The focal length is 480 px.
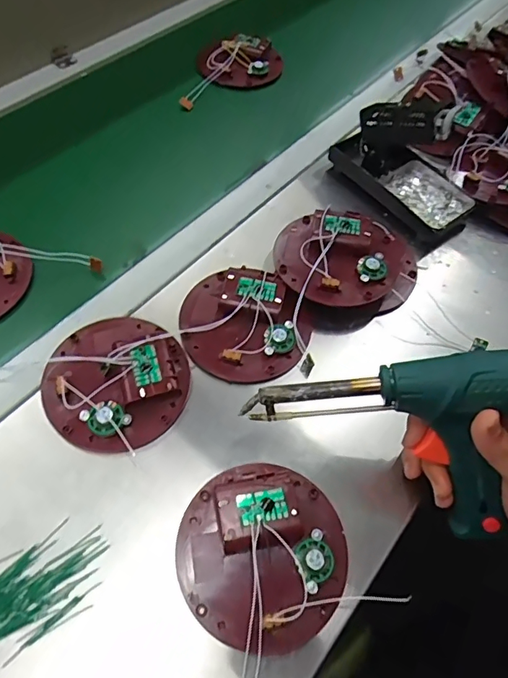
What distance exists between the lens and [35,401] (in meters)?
0.401

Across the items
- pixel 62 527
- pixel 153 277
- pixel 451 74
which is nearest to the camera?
pixel 62 527

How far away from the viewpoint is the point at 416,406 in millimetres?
315

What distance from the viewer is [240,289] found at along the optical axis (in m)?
0.451

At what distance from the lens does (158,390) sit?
395mm

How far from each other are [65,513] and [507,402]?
32.1 centimetres

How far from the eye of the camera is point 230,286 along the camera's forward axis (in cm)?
45.2

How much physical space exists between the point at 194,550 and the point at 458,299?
0.343 m

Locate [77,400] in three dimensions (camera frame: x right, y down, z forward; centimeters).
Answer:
(-14.7, 5.1, 39.5)

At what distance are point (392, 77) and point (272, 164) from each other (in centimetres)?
26.4

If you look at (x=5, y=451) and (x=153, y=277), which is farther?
(x=153, y=277)

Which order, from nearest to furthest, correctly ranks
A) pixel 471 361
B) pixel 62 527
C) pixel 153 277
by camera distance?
1. pixel 471 361
2. pixel 62 527
3. pixel 153 277

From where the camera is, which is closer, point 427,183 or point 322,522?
point 322,522

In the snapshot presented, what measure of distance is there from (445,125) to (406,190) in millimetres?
100

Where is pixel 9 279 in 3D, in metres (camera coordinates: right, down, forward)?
(-0.238, -0.058, 0.458)

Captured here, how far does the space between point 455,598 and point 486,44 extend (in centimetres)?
72.3

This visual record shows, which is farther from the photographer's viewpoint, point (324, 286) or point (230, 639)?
point (324, 286)

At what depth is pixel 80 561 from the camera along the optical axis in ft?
1.137

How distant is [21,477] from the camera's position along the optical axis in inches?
14.71

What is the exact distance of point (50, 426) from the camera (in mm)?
391

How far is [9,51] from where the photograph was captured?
105.3 cm

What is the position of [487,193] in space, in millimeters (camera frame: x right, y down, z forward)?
(263, -165, 539)

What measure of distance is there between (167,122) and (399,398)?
2.218 ft
